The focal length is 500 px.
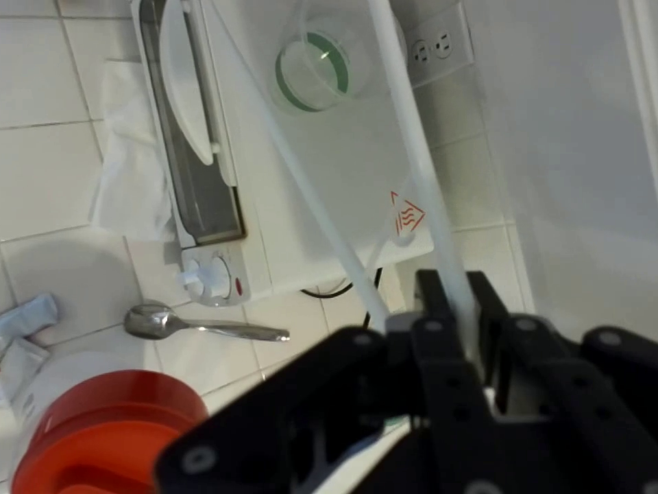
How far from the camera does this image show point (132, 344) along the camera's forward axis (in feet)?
1.88

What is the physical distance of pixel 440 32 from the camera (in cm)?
58.1

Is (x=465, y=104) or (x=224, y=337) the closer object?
(x=465, y=104)

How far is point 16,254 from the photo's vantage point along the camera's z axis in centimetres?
52.4

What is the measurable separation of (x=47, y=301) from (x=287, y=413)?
1.682ft

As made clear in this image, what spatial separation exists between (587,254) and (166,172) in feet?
1.60

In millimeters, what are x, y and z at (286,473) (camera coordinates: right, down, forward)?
(-7, 39, 87)

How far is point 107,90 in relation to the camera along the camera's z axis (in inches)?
22.52

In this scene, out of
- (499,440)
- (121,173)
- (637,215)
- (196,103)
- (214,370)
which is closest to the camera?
(499,440)

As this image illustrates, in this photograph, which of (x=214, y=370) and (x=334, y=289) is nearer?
(x=214, y=370)

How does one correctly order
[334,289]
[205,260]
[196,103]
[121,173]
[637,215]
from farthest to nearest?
[334,289], [121,173], [205,260], [196,103], [637,215]

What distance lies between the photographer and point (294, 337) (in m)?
0.68

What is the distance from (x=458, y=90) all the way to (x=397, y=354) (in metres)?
0.52

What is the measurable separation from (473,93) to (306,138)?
0.23 meters

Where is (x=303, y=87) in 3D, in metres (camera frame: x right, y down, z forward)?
(-0.021, -0.131, 0.414)

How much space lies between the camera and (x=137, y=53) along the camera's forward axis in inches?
23.39

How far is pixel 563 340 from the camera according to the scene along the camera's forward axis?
122 millimetres

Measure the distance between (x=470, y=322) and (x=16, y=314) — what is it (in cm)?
50.6

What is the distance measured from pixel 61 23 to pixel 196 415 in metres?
0.45

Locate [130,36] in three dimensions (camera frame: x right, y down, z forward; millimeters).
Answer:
(-225, -240, 591)

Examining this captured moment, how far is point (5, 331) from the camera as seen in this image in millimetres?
508

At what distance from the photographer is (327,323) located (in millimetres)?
705

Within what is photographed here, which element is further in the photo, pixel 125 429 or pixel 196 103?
pixel 196 103
